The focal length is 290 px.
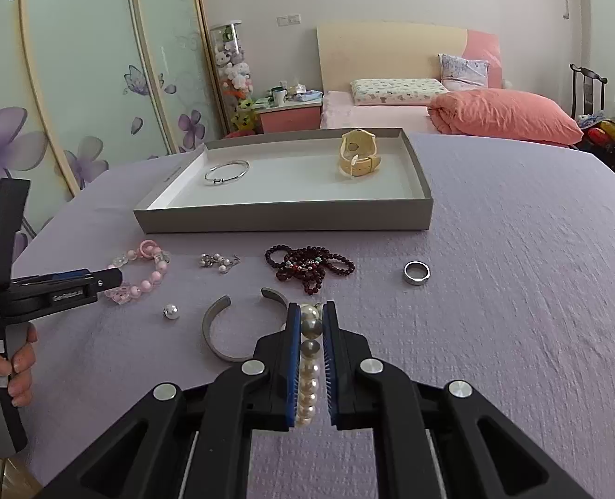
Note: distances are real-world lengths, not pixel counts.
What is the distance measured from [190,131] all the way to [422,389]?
204.7 centimetres

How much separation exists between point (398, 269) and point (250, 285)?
0.401 feet

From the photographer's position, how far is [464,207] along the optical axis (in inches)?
10.82

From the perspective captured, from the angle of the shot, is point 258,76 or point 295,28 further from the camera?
point 258,76

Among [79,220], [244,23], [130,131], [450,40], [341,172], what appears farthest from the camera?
[244,23]

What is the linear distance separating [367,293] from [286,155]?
0.921 feet

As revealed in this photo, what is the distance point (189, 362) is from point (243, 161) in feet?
1.06

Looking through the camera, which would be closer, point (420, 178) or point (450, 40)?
point (420, 178)

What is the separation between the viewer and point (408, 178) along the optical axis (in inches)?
12.84

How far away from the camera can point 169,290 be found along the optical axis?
240mm

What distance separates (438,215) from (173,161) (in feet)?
1.56

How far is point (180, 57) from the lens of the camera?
1482 millimetres

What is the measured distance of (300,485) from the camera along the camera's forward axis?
116 millimetres

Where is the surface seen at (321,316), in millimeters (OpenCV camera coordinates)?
(6, 29, 120)

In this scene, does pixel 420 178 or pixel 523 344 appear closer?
pixel 523 344

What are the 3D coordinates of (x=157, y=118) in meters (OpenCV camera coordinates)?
(-0.883, -0.757, 1.391)

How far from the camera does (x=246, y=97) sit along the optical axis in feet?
6.46

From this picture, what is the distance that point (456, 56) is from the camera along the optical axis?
1602mm

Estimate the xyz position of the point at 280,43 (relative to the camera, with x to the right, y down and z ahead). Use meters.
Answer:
(-0.215, -1.582, 1.797)

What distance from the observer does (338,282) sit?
22.4cm

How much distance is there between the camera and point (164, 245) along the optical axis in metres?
0.29

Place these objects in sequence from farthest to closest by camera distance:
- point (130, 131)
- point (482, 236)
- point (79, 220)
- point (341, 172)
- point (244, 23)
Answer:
point (244, 23) > point (130, 131) > point (79, 220) > point (341, 172) > point (482, 236)

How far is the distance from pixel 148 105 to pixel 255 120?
903 mm
